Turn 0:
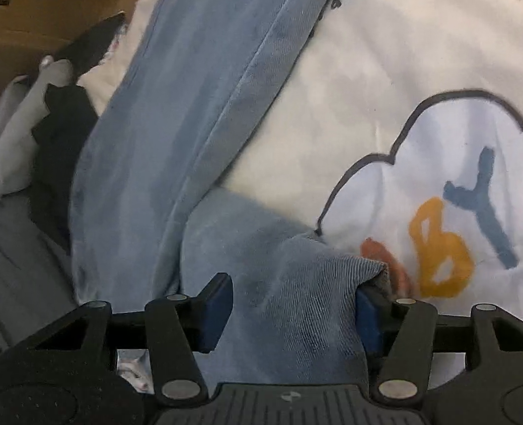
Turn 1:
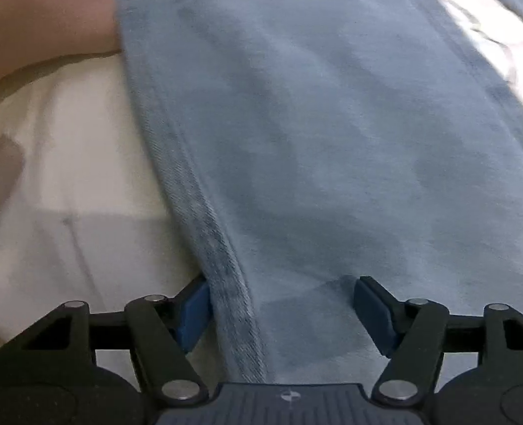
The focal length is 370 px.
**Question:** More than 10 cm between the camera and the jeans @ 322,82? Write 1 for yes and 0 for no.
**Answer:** 1

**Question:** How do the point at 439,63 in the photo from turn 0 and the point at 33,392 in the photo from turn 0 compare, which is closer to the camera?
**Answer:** The point at 33,392 in the photo from turn 0.

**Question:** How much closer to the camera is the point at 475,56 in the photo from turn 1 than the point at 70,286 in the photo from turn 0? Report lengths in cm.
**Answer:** 32.6 cm.

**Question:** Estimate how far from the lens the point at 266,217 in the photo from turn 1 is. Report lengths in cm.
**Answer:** 16.5 cm.

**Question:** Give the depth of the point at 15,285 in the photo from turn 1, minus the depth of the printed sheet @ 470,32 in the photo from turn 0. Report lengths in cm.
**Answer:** 5.0 cm.

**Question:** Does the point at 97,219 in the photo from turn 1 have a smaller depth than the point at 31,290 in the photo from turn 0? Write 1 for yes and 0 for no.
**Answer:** 1

